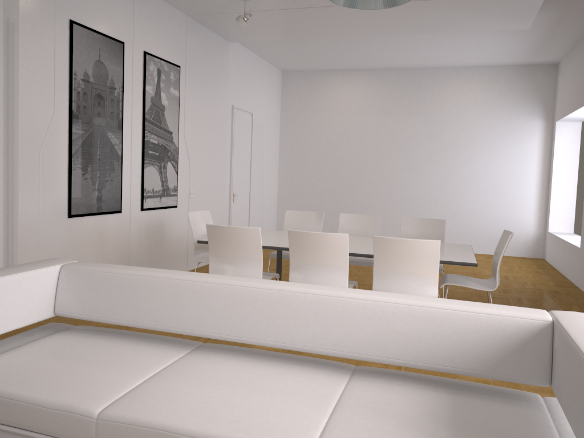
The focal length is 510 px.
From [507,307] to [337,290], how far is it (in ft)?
2.24

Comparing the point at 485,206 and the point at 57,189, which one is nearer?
the point at 57,189

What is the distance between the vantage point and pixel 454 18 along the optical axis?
6155 millimetres

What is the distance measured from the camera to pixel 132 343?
7.81ft

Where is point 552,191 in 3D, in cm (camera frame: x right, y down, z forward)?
(459, -29, 892)

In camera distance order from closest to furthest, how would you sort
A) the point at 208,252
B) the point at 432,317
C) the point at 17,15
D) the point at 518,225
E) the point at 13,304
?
the point at 432,317 < the point at 13,304 < the point at 17,15 < the point at 208,252 < the point at 518,225

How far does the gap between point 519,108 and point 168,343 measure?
28.4 feet

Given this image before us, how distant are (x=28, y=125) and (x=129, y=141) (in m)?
1.36

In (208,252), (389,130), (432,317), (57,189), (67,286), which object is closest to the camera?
(432,317)

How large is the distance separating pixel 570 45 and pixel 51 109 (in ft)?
24.4

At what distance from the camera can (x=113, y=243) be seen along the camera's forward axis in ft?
17.3

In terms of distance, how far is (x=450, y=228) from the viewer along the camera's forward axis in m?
9.69

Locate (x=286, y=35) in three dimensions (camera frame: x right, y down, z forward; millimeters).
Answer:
(-85, -2455, 7160)

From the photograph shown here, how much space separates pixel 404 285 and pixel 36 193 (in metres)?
3.11

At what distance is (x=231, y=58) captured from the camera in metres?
8.17

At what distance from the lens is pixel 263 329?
219 cm

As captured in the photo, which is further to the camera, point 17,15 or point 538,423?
point 17,15

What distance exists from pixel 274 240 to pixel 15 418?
3.13 meters

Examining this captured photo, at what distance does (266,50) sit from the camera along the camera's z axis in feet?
28.9

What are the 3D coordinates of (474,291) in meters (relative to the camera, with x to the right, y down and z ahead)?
(2.26, 1.02, 6.26)

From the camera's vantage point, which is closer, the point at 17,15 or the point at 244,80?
the point at 17,15

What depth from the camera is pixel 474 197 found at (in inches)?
375

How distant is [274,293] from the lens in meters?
2.20
